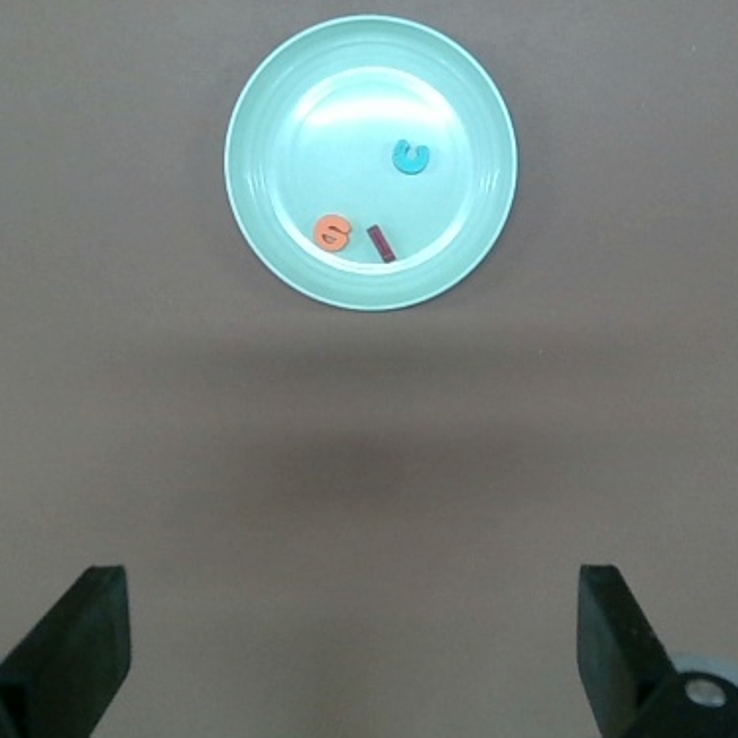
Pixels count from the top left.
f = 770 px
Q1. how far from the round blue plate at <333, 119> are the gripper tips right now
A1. 41 cm

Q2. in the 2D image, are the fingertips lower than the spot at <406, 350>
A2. yes

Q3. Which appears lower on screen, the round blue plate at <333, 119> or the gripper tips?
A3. the gripper tips

